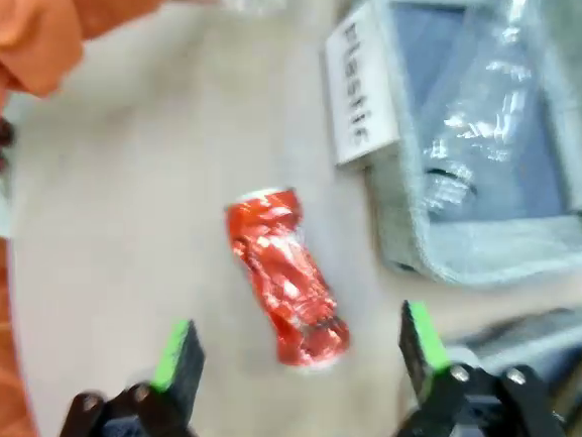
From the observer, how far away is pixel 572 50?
0.252 meters

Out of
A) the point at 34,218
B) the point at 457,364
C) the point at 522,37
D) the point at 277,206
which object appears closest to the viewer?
the point at 457,364

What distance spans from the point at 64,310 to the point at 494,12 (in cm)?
49.4

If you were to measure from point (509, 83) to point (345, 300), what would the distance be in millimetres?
258

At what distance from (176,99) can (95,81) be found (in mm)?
84

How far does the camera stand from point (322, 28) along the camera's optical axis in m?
0.294

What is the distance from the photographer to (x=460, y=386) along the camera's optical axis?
0.285 ft

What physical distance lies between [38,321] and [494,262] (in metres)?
0.367

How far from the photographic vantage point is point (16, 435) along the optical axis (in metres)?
0.239

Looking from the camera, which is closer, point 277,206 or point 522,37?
point 277,206

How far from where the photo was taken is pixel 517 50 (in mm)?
297

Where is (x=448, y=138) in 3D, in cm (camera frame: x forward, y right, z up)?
(28.0, 13.1, 6.7)

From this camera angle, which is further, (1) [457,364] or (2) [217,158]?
(2) [217,158]

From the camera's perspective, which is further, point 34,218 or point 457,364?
point 34,218

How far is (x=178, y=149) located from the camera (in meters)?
0.275

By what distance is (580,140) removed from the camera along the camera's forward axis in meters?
0.263

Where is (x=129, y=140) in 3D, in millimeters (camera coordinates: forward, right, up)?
(274, -131, 64)

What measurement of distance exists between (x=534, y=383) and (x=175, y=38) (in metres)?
0.338

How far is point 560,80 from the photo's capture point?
0.274 m

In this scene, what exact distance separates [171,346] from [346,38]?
243 mm

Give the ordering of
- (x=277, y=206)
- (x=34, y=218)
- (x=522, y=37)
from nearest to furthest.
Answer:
(x=277, y=206)
(x=34, y=218)
(x=522, y=37)

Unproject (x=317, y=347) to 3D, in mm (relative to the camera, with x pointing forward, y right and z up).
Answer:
(218, 17, -80)

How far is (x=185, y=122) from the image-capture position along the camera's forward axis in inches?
10.94
